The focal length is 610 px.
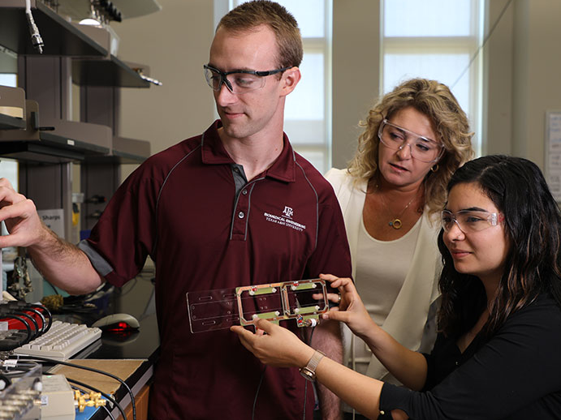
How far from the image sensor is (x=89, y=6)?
2942mm

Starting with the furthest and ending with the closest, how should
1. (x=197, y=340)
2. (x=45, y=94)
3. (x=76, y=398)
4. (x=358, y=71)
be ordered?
(x=358, y=71) → (x=45, y=94) → (x=197, y=340) → (x=76, y=398)

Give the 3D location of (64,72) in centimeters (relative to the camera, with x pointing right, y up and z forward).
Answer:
(-95, 61, 268)

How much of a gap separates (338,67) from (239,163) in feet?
6.47

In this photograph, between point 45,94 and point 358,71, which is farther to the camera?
point 358,71

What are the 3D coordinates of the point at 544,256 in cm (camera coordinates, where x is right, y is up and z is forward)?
(54, -10, 127)

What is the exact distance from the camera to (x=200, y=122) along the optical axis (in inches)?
160

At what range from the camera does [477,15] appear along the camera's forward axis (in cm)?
322

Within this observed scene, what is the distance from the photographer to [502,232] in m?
1.28

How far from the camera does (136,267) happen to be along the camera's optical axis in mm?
1401

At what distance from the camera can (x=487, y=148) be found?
3.20m

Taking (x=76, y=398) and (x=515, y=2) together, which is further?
(x=515, y=2)

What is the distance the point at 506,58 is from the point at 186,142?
8.14ft

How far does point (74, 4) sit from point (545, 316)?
2.62m

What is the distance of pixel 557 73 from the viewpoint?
3.66 m

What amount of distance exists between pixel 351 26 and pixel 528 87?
1.21 meters

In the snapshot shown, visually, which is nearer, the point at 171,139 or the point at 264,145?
the point at 264,145

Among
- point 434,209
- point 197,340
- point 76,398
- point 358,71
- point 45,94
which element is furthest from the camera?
point 358,71

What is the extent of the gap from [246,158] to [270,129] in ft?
0.28

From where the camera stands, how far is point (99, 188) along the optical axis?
3.85m

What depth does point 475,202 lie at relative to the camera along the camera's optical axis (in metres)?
1.28

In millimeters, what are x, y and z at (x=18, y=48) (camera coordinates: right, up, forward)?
(-1012, 625, 2347)

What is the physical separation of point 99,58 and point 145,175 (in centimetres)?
141
